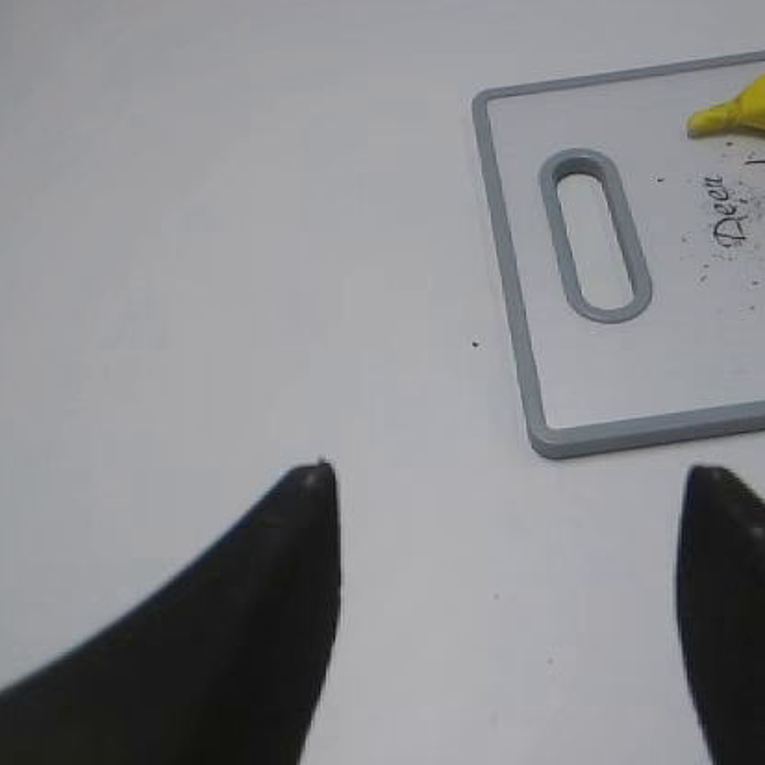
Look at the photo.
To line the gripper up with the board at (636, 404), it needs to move 56 millimeters to the right.
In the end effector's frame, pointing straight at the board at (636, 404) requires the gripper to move down.
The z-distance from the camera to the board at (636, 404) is 381 millimeters.
